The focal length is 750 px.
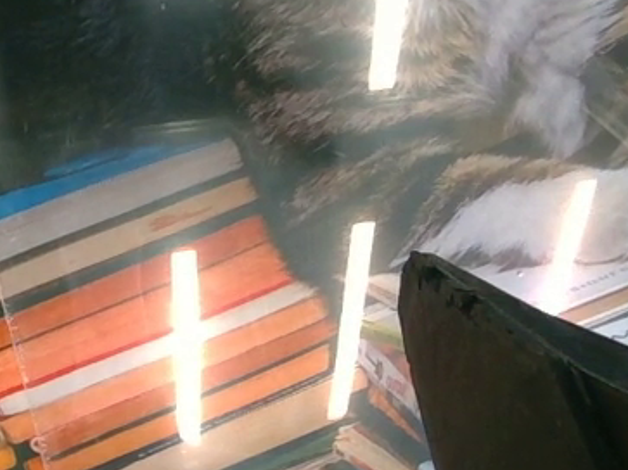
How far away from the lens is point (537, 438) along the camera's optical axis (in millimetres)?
94

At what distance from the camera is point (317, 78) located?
0.482 feet

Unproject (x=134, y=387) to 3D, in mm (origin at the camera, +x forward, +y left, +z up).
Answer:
(185, 45, -38)

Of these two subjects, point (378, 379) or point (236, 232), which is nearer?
point (236, 232)

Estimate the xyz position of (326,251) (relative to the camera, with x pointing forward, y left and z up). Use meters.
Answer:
(0.177, -0.002, -0.004)

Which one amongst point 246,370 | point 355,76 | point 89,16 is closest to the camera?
point 89,16

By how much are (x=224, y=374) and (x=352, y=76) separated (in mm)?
85

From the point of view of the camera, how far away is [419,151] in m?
0.17

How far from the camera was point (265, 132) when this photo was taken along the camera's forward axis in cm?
15.0

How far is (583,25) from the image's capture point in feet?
0.53

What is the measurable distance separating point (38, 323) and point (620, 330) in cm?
16.7

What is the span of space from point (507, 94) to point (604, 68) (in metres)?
0.02

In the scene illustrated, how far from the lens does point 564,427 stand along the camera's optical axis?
0.09m

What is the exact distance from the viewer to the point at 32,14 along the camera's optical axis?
0.12 metres

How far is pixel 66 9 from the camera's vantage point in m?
0.12

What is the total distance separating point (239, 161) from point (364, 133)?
0.03m

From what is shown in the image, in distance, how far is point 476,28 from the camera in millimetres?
153

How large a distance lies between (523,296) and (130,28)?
0.13m

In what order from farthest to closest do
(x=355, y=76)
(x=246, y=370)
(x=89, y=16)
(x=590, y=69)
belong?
(x=246, y=370) > (x=590, y=69) > (x=355, y=76) > (x=89, y=16)

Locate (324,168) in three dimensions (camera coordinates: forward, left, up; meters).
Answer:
(0.161, -0.002, 0.014)

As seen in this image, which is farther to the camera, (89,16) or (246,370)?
(246,370)

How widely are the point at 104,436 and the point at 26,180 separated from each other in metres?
0.08

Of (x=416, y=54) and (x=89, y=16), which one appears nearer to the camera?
(x=89, y=16)
